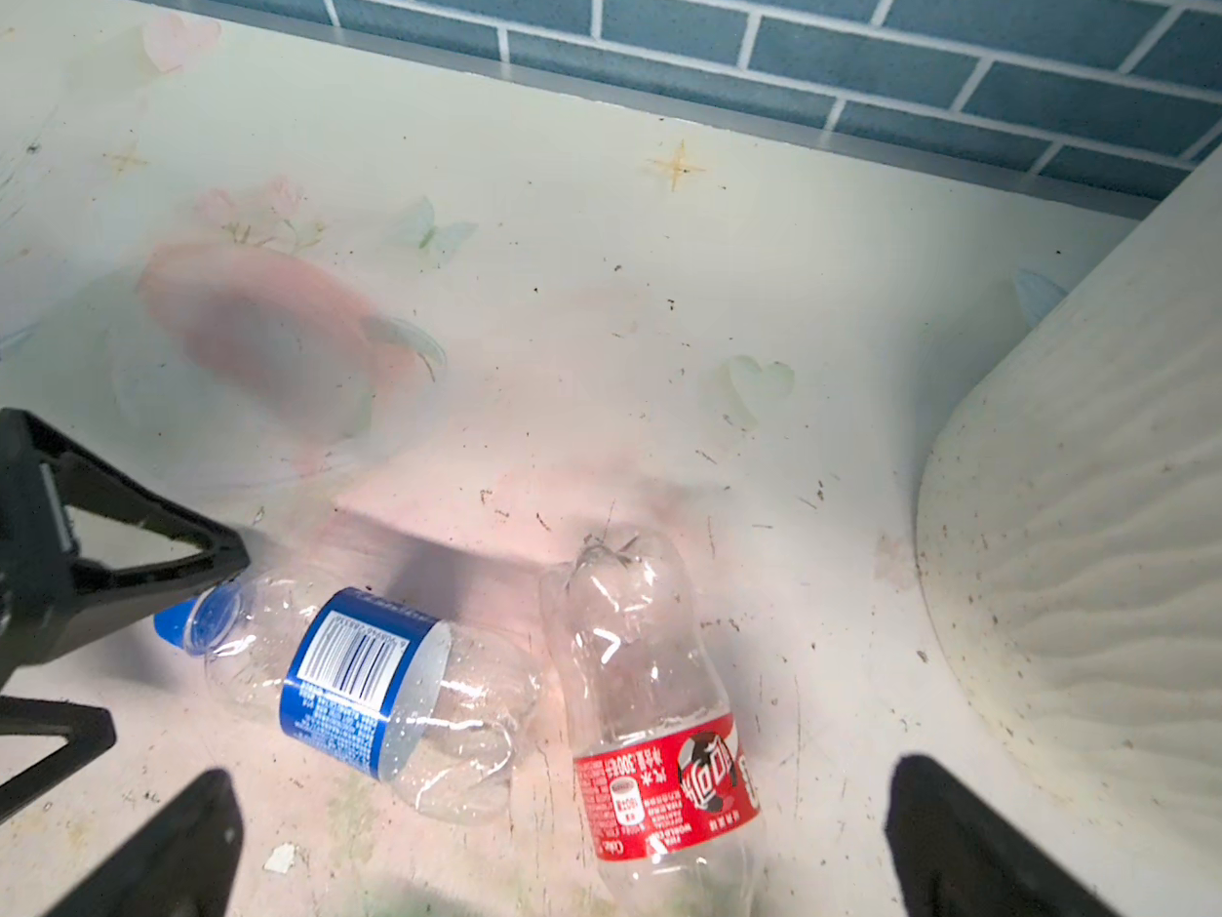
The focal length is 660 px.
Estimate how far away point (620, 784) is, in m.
0.22
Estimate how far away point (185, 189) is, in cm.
38.9
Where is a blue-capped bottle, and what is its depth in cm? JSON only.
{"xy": [401, 692], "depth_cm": 23.5}
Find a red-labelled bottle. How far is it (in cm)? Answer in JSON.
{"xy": [668, 801], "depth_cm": 21.6}
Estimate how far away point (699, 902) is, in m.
0.26
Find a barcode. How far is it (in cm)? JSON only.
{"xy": [349, 663], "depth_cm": 23.8}
